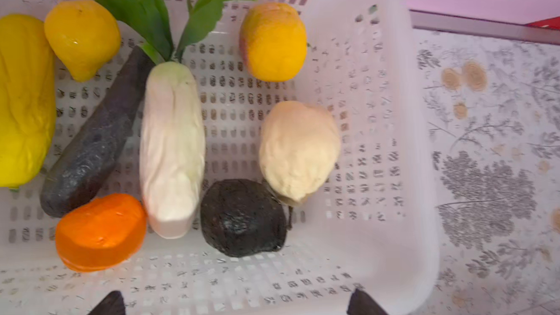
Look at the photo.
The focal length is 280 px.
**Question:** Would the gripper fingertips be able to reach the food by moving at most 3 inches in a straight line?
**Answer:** Nope

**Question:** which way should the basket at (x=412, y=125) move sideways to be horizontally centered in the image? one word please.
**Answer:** Left

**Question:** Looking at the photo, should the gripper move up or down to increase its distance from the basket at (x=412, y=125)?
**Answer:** Down

